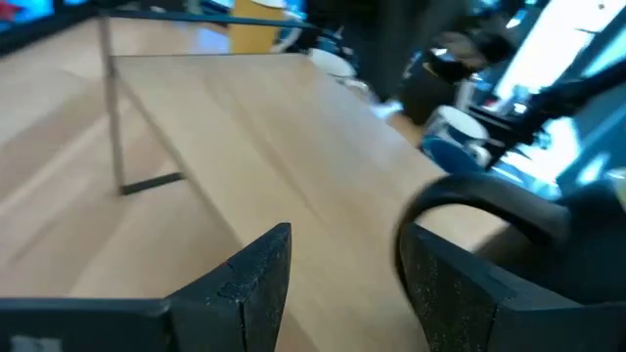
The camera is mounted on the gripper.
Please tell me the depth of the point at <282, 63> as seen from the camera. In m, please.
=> 0.337
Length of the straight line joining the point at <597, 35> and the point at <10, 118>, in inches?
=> 131.6
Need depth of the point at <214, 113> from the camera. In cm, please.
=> 23.1
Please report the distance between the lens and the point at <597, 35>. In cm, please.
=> 237.0
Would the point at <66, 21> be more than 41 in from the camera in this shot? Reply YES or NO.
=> NO
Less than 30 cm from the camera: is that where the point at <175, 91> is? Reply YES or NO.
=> YES
